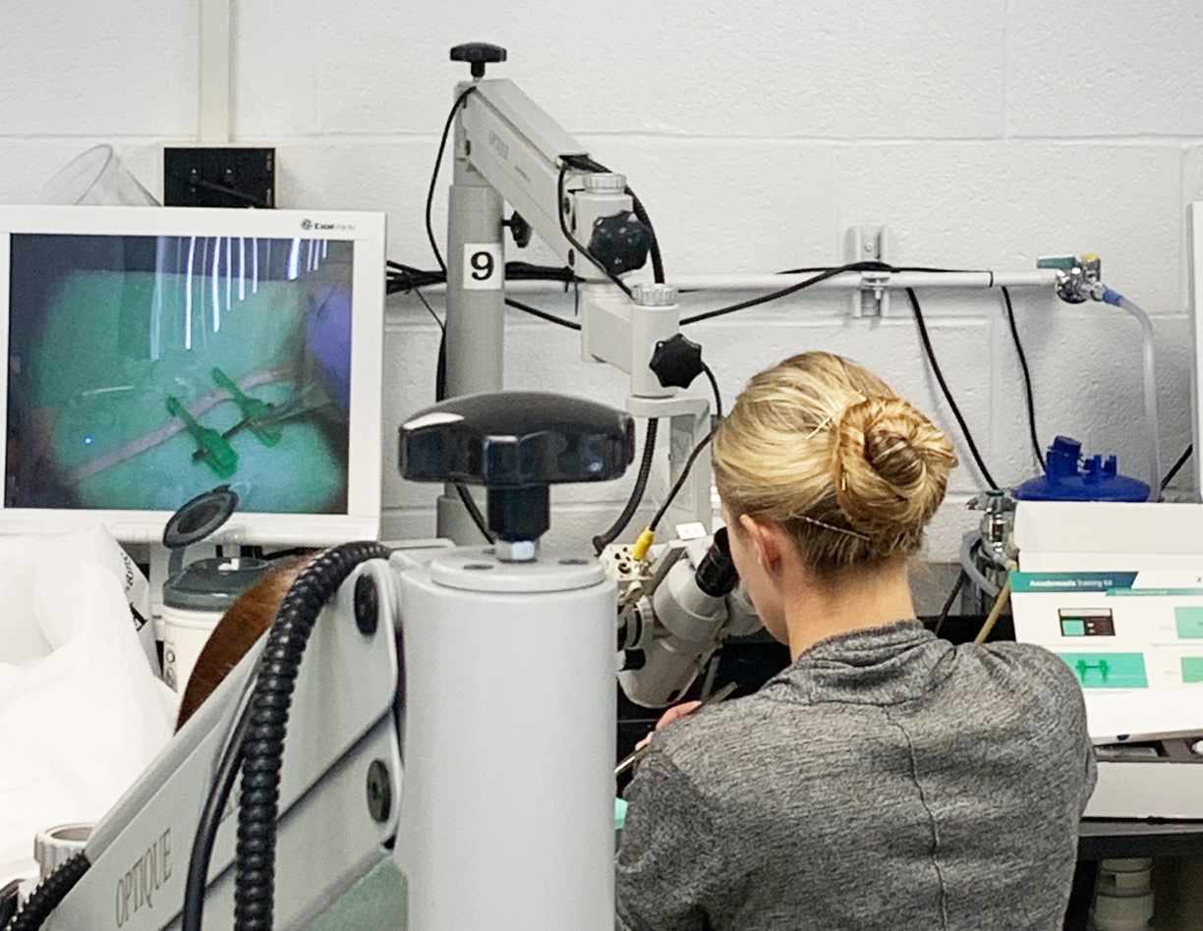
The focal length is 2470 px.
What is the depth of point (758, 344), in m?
2.744
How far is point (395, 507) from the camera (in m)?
2.702
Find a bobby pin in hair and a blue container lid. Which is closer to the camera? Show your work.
Bobby pin in hair: pixel (831, 526), depth ≈ 190.7 cm
Blue container lid: pixel (1079, 478), depth ≈ 253.5 cm
Depths: 190.7 < 253.5
Closer to the camera: bobby pin in hair
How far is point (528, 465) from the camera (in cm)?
122.7
